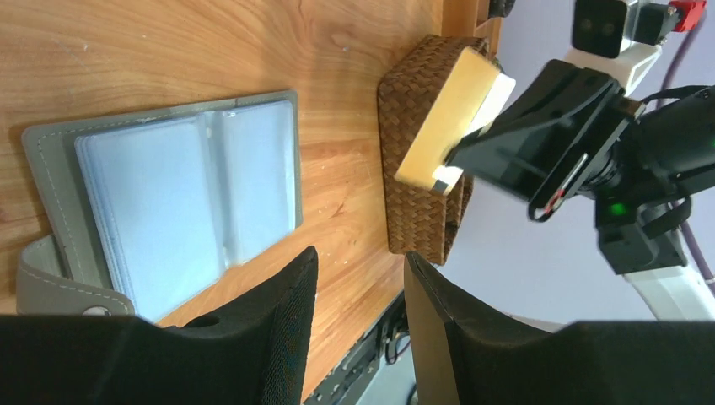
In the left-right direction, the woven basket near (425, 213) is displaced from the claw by 73 mm to the right.
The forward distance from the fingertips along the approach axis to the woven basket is 205 mm.
